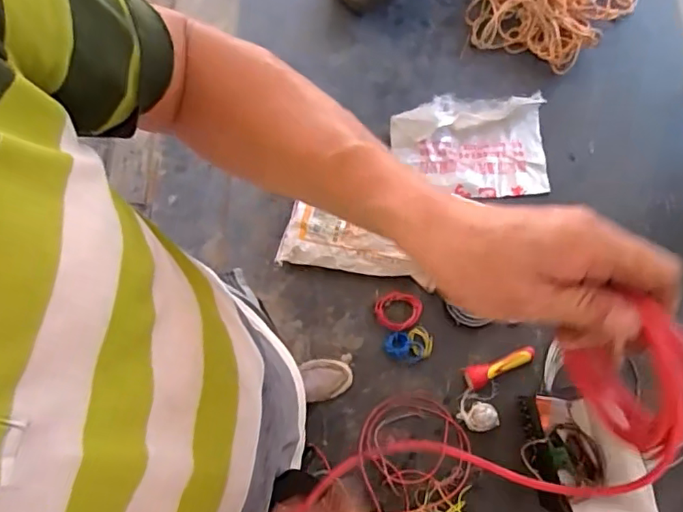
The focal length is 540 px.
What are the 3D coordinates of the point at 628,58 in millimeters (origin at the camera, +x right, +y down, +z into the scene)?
(995, -682, 1859)

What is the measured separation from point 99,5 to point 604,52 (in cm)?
196.8

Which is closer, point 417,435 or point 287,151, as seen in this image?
point 287,151

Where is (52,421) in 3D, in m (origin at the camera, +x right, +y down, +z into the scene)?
(-0.123, 0.072, 0.242)

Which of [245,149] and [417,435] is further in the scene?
[417,435]

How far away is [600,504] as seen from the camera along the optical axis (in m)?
1.05

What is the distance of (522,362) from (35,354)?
51.75 inches

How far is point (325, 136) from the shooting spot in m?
0.34

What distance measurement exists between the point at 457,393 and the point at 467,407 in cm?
4.3

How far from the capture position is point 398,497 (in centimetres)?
128.8

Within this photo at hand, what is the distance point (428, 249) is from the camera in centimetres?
28.7

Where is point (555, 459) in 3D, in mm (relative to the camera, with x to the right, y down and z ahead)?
(528, 500, 1246)

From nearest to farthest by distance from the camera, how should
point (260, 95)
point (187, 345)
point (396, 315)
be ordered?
point (187, 345) → point (260, 95) → point (396, 315)

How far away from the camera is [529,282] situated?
258 mm

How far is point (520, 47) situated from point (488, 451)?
125.4 centimetres

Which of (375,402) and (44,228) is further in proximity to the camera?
(375,402)

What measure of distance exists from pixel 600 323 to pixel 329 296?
127.3 centimetres

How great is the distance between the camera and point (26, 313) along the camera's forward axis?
237 millimetres

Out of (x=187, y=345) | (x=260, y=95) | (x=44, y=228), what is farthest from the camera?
(x=260, y=95)

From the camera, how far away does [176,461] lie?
1.010 feet

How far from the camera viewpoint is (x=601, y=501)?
3.470 ft

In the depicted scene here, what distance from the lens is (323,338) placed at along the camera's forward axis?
58.36 inches

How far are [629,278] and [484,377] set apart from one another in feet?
3.92
